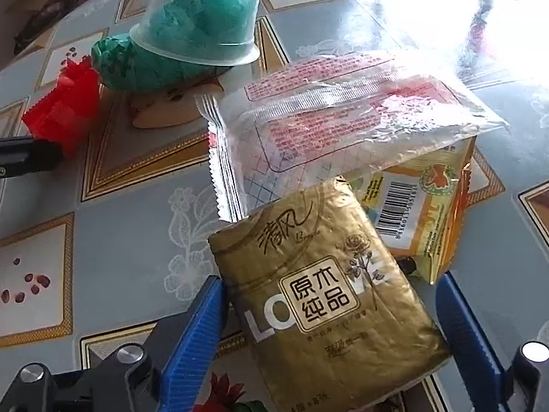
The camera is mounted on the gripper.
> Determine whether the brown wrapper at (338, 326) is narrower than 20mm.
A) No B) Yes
A)
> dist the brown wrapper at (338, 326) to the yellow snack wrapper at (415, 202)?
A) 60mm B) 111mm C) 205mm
A)
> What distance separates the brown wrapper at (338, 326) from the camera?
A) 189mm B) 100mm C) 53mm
B)
